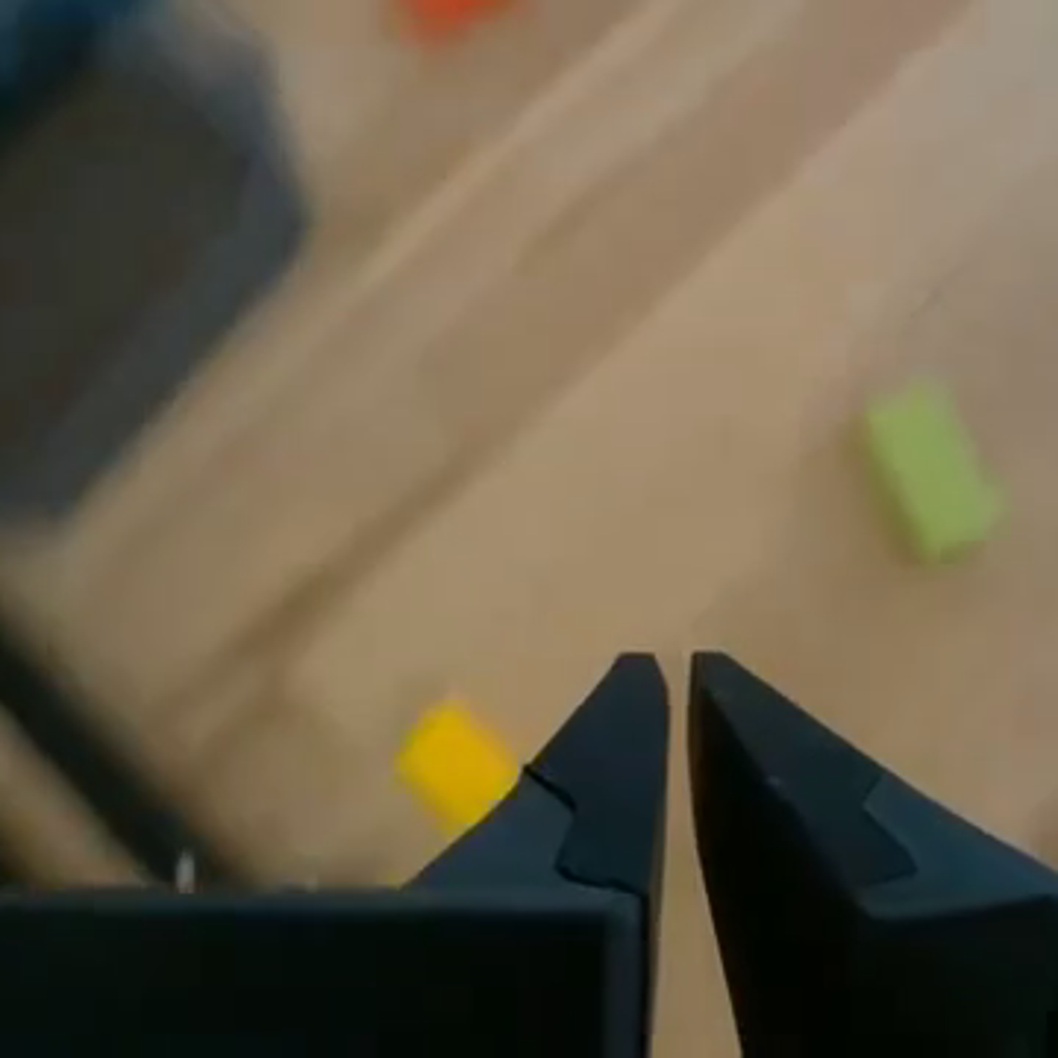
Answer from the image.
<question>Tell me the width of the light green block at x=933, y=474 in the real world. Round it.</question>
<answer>4 cm</answer>
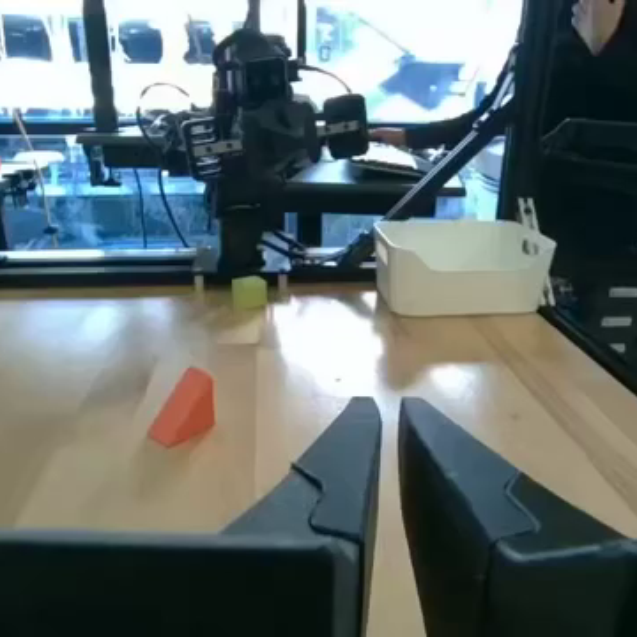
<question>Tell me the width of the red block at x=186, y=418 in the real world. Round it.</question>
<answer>4 cm</answer>
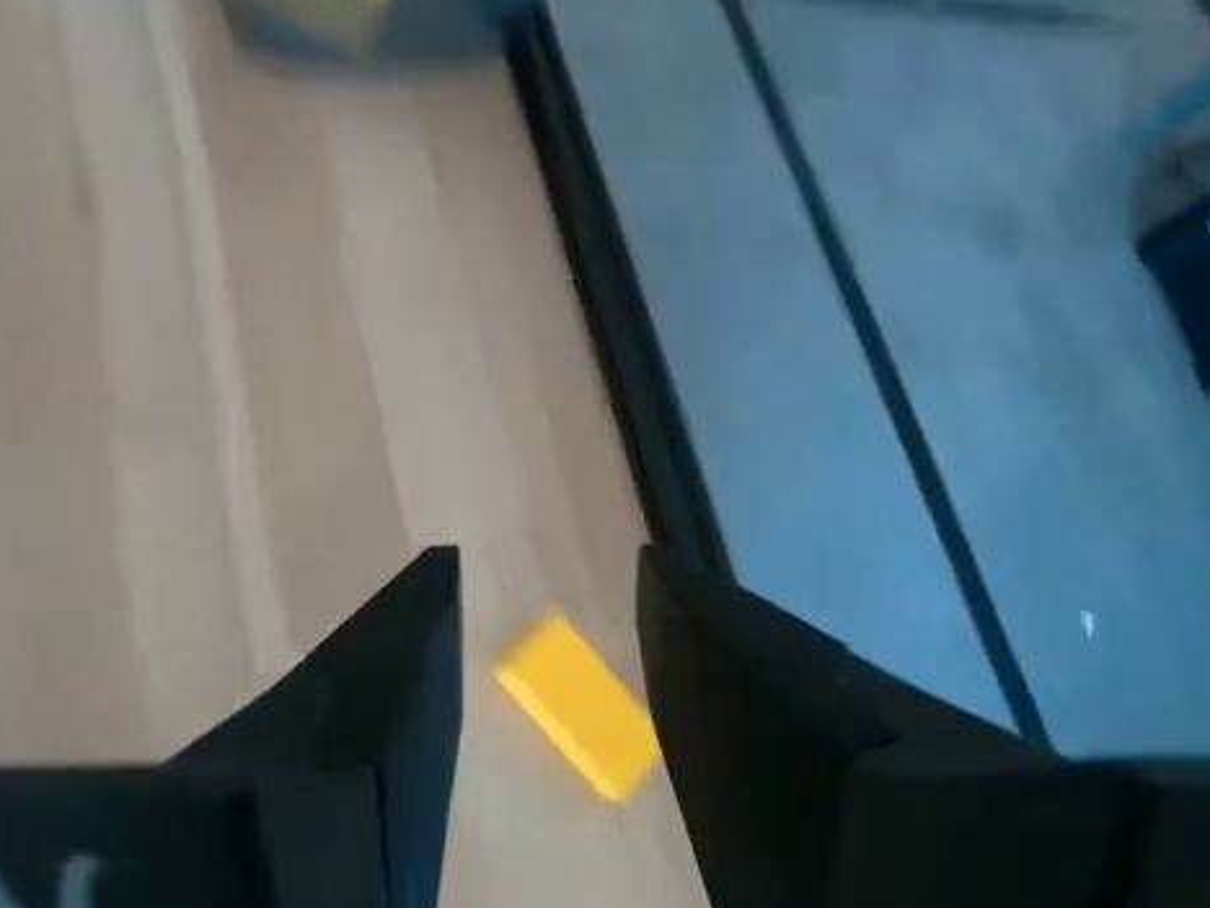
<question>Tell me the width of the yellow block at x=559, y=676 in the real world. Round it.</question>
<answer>3 cm</answer>
